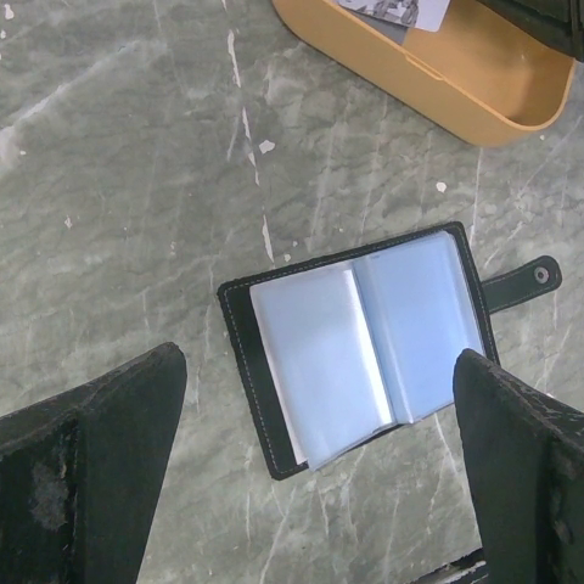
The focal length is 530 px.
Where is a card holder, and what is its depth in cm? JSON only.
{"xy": [346, 295], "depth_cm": 28.4}
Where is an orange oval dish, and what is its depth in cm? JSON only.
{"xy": [471, 73], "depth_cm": 33.8}
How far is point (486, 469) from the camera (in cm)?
11.5
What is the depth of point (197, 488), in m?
0.254
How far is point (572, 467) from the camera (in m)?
0.074
